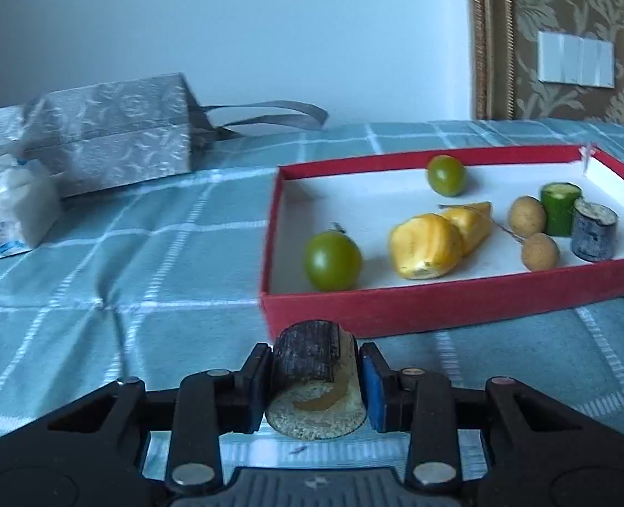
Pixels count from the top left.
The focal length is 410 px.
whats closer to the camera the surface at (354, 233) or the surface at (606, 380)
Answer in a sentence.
It looks like the surface at (606, 380) is nearer.
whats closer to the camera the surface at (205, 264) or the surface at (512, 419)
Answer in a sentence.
It looks like the surface at (512, 419) is nearer.
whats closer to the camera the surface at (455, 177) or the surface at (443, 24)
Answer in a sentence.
It looks like the surface at (455, 177) is nearer.
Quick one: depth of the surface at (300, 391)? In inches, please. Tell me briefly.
Roughly 4.8 in from the viewpoint.
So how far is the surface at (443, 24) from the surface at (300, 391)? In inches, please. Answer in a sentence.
They're about 27.4 in apart.
